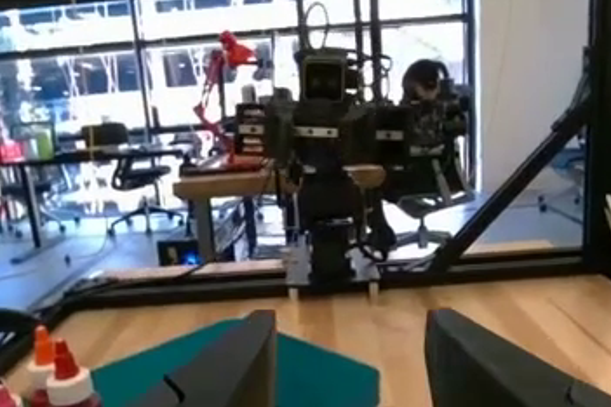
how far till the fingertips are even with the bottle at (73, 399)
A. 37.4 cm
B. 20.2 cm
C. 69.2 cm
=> B
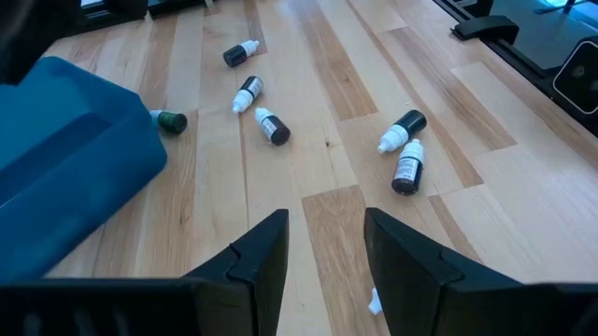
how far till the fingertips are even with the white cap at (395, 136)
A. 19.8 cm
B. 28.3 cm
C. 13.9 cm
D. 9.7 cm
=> C
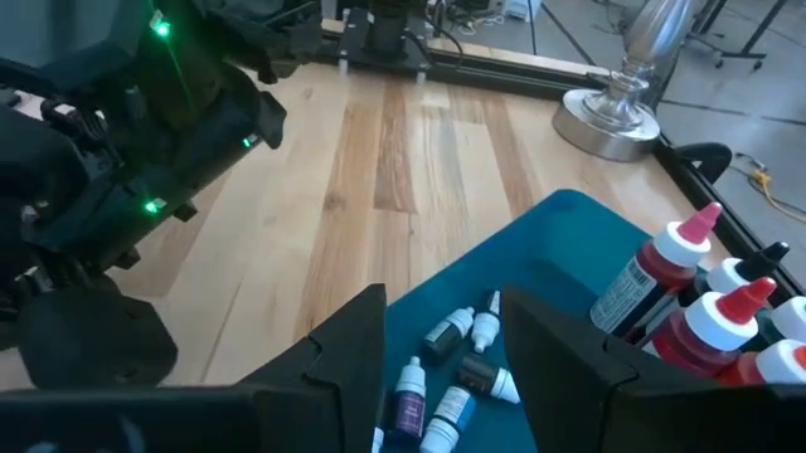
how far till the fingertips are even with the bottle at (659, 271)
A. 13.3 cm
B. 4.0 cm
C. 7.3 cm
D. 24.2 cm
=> A
